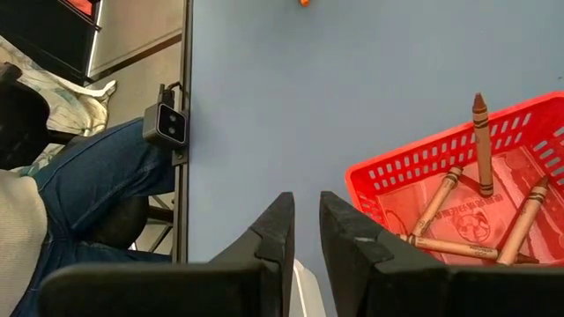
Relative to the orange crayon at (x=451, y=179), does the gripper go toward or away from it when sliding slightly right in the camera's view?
toward
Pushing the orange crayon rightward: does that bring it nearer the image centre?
no
